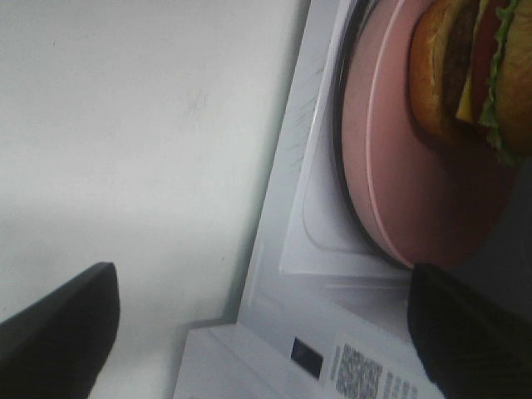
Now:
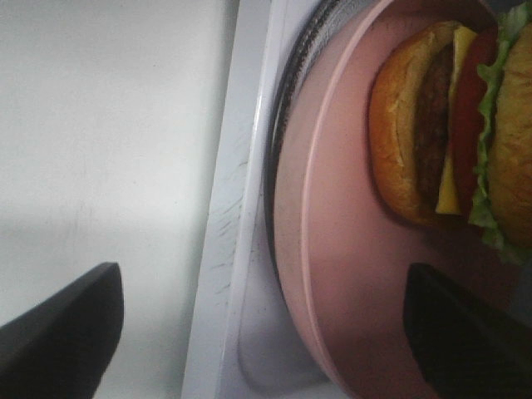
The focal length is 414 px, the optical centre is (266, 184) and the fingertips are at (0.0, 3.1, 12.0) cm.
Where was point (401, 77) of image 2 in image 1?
[440, 18]
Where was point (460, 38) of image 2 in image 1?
out of view
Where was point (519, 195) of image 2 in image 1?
[515, 102]
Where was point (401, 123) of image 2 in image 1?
[436, 52]
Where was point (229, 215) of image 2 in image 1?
[305, 110]
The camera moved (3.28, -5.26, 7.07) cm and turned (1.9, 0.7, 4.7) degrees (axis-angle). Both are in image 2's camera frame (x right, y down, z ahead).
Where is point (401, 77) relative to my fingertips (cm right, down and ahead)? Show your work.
In image 1: (440, 18)
Lens distortion: small
With the camera's turn undone = (440, 18) rotated by (-1.9, -0.7, -4.7) degrees = (419, 21)
Disparity in y = 21 - 77 = -56 px
Pixels from centre = 21 - 184 = -163 px
Depth = (focal length * move down - pixels from centre * move ahead) / disparity = (414 * (-5.26) - (-163) * 7.07) / (-56) = (-2177.64 - (-1152.41)) / (-56) = -1025.23 / (-56) = 18.3 cm
Right of the camera = (x - centre x) * depth / focal length = (401 - 266) * 18.3 / 414 = 6.0 cm
Down from the camera = (y - centre y) * depth / focal length = (77 - 184) * 18.3 / 414 = -4.7 cm
From the fingertips = (right, down, depth) - fingertips = (6.0, -4.7, 18.3) - (0.0, 3.1, 12.0) = (6.0, -7.8, 6.3) cm
Would the fingertips close on that exact spot? no
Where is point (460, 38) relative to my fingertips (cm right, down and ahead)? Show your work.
In image 1: out of view, so can't triangulate
Depth by eye ~ 18.4 cm
Right of the camera ~ 8.5 cm
Down from the camera ~ -6.4 cm
From the fingertips = (right, down, depth) - fingertips = (8.5, -6.4, 18.4) - (0.0, 3.1, 12.0) = (8.5, -9.5, 6.4) cm
Would the fingertips close on that exact spot? no
